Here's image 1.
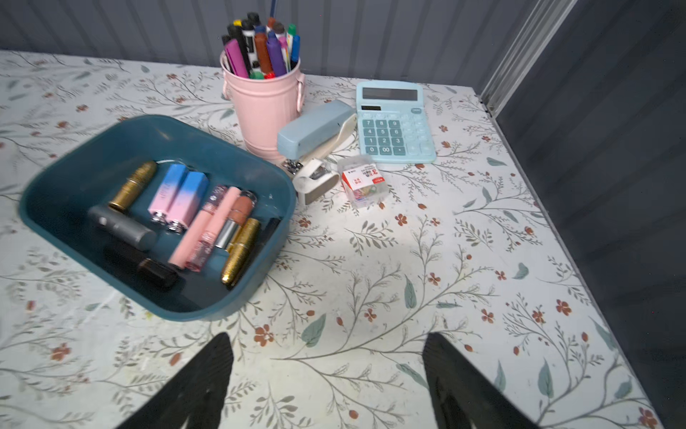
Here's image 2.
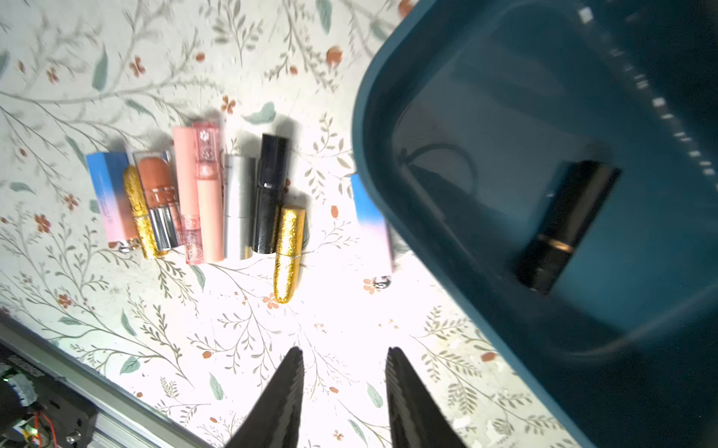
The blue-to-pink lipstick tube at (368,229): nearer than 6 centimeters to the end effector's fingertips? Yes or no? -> No
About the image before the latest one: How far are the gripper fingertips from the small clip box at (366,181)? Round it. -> 25 centimeters
